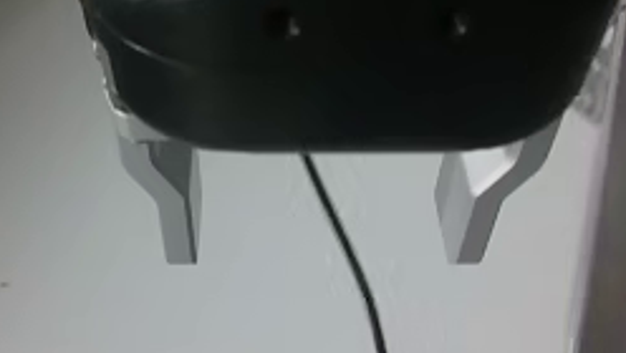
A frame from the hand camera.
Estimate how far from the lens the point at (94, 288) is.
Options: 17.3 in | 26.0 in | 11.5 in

17.3 in

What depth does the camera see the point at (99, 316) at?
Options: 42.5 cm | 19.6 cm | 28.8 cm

42.5 cm

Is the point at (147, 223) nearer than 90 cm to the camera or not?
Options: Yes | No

Yes

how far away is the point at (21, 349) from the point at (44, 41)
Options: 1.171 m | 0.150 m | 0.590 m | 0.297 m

0.297 m

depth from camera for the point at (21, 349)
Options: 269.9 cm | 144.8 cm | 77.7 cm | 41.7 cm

41.7 cm

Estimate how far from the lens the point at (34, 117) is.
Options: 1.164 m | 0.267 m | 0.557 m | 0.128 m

0.557 m

